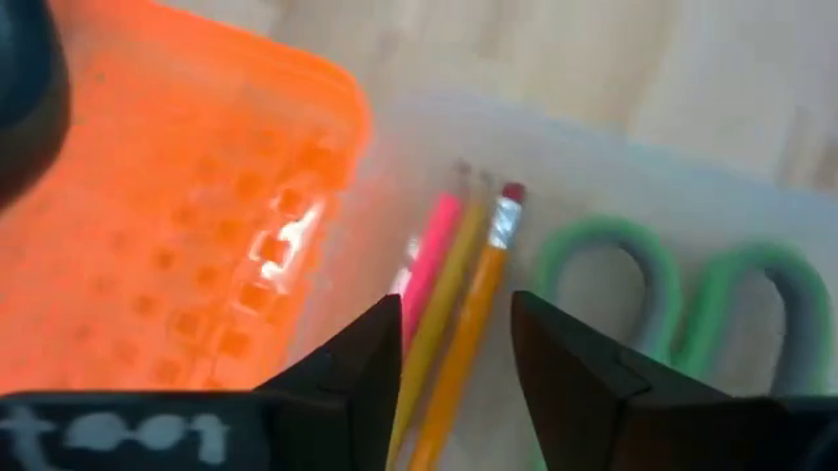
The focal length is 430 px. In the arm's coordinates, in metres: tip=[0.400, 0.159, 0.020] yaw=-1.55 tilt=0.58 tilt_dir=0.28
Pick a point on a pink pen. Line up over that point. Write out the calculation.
Pink pen: pixel (430, 267)
Spot straight below the gripper: (466, 315)
Gap right in the image ≈ -0.011 m
Gap up in the image ≈ 0.014 m
Image right, in the arm's axes = (cos(yaw), sin(yaw)) = (cos(-1.55), sin(-1.55)) = (0.021, -1.000)
Image up, in the arm's axes = (-sin(yaw), cos(yaw)) = (1.000, 0.021)
Move = gap right × image right + gap up × image up = -0.011 × (0.021, -1.000) + 0.014 × (1.000, 0.021) = (0.014, 0.011) m
Target = tip + move = (0.400, 0.159) + (0.014, 0.011) = (0.414, 0.170) m
Distance to move = √(0.014² + 0.011²) = 0.018 m
Lined up before the move (within 0.02 m)? 0.018 < 0.02, so yes
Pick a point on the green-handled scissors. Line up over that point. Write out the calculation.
Green-handled scissors: pixel (665, 291)
Spot straight below the gripper: (466, 315)
Gap right in the image ≈ 0.056 m
Gap up in the image ≈ 0.006 m
Image right, in the arm's axes = (cos(yaw), sin(yaw)) = (cos(-1.55), sin(-1.55)) = (0.021, -1.000)
Image up, in the arm's axes = (-sin(yaw), cos(yaw)) = (1.000, 0.021)
Move = gap right × image right + gap up × image up = 0.056 × (0.021, -1.000) + 0.006 × (1.000, 0.021) = (0.007, -0.056) m
Target = tip + move = (0.400, 0.159) + (0.007, -0.056) = (0.407, 0.103) m
Distance to move = √(0.007² + (-0.056)²) = 0.056 m
Lined up before the move (within 0.02 m)? 0.056 ≥ 0.02, so no
